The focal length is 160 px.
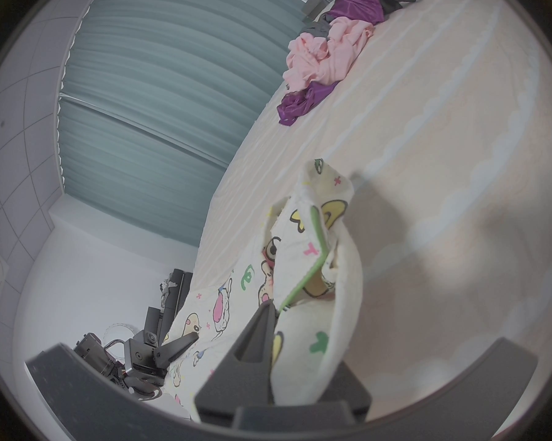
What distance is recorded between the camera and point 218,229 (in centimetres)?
65.0

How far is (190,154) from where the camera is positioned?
148.9 centimetres

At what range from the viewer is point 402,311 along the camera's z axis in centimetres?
7.4

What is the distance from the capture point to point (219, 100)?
117.4 centimetres

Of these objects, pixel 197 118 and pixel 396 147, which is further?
pixel 197 118

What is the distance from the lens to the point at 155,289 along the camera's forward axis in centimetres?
196.7

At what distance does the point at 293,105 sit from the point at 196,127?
4.589ft

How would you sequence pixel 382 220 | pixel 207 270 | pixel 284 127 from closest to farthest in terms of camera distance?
pixel 382 220 → pixel 284 127 → pixel 207 270

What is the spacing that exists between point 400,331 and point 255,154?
61.9 cm

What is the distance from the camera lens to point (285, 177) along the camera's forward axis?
278 mm

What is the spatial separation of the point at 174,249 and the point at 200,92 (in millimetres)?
2169

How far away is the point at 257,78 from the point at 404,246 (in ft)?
5.283

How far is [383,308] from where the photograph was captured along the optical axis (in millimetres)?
85

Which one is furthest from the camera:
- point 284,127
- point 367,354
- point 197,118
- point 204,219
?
point 204,219

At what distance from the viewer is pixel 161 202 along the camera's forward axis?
1.836 metres

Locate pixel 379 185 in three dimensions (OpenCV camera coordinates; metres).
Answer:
(0.089, -0.029, 0.119)

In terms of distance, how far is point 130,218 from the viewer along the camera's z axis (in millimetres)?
1891

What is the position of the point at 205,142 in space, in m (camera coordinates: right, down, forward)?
(-0.708, -0.781, 1.423)

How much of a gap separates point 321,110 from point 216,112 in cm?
141.6

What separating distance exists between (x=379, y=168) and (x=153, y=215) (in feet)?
8.513

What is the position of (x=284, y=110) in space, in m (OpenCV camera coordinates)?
(0.023, -0.315, 0.400)

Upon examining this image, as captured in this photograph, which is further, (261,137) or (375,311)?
(261,137)

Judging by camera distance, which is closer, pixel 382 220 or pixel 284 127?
pixel 382 220
